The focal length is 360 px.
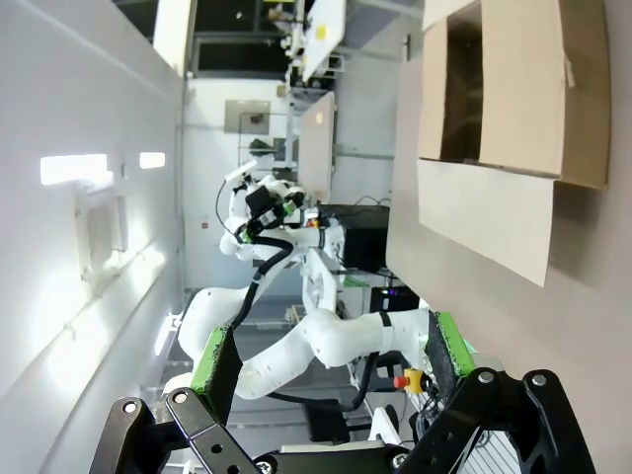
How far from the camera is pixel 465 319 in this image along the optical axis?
66.4 cm

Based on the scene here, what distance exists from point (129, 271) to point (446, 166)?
3.83m

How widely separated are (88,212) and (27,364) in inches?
56.27

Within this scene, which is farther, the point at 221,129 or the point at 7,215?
the point at 221,129

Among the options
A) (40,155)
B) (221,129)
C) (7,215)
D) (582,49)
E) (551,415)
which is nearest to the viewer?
(551,415)

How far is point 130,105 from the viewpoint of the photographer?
11.268 ft

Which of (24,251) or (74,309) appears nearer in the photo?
(24,251)

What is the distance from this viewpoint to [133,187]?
12.301 ft

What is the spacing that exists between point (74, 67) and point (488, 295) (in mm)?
2949

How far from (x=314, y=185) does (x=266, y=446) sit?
2.62 metres

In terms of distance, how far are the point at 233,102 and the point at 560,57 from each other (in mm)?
6502

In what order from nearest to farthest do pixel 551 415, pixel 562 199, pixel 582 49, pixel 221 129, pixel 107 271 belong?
pixel 551 415
pixel 582 49
pixel 562 199
pixel 107 271
pixel 221 129

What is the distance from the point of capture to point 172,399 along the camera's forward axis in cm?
9.4

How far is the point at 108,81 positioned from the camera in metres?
2.71

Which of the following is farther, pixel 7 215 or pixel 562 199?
pixel 7 215

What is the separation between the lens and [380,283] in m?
2.73

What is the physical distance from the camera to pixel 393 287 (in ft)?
7.79

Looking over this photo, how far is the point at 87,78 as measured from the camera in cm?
229.6

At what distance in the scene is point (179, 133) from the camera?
5.91 m

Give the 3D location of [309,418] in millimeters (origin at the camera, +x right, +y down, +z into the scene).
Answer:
(-53, 1389, 2685)

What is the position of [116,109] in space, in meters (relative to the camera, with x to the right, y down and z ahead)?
(-1.979, -1.352, 3.009)

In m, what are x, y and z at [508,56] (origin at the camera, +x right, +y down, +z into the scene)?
(0.227, -0.224, 0.344)

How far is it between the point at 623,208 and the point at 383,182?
10.132 feet
